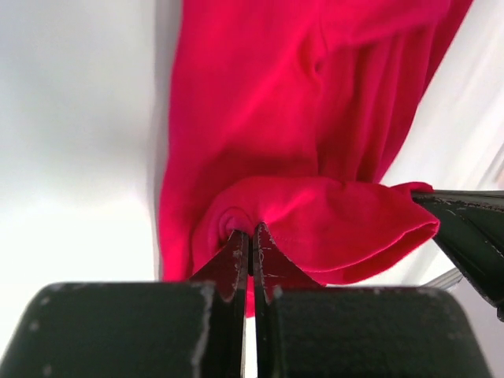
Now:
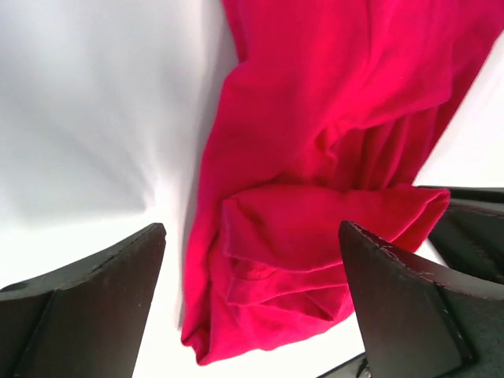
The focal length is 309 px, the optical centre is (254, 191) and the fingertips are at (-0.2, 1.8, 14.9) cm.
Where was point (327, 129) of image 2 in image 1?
[313, 39]
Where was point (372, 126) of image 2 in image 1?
[365, 41]
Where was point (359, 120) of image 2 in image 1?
[349, 30]
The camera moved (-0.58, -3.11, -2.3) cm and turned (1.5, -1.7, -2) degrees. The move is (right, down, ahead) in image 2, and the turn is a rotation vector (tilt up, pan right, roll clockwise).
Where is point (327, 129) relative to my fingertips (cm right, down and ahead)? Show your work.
Match in image 1: (313, 39)
Lens distortion: small
With the camera's turn undone = (313, 39) rotated by (-1.5, 1.7, 2) degrees = (327, 50)
Shift in y = 50 - 129 = -79 px
Pixels from centre = 50 - 191 = -141 px
Depth = (focal length · move down - pixels from centre · move ahead) / shift = (309 · (-3.11) - (-141) · (-2.3)) / (-79) = (-960.99 - 324.3) / (-79) = -1285.29 / (-79) = 16.3 cm
Right of the camera = (x - centre x) · depth / focal length = (327 - 254) · 16.3 / 309 = 3.9 cm
Down from the camera = (y - centre y) · depth / focal length = (129 - 191) · 16.3 / 309 = -3.3 cm
Offset = (right, down, depth) - fingertips = (3.9, -3.3, 16.3) - (-0.2, 1.8, 14.9) = (4.1, -5.1, 1.4) cm
Between the fingers? no
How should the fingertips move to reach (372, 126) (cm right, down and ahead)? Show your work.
Match in image 1: (365, 41)
Lens distortion: small
With the camera's turn undone = (365, 41) rotated by (-1.5, 1.7, 2) degrees = (379, 53)
Shift in y = 53 - 126 = -73 px
Pixels from centre = 53 - 191 = -138 px
Depth = (focal length · move down - pixels from centre · move ahead) / shift = (309 · (-3.11) - (-138) · (-2.3)) / (-73) = (-960.99 - 317.4) / (-73) = -1278.39 / (-73) = 17.5 cm
Right of the camera = (x - centre x) · depth / focal length = (372 - 254) · 17.5 / 309 = 6.7 cm
Down from the camera = (y - centre y) · depth / focal length = (126 - 191) · 17.5 / 309 = -3.7 cm
Offset = (right, down, depth) - fingertips = (6.7, -3.7, 17.5) - (-0.2, 1.8, 14.9) = (6.9, -5.5, 2.6) cm
Between the fingers? no
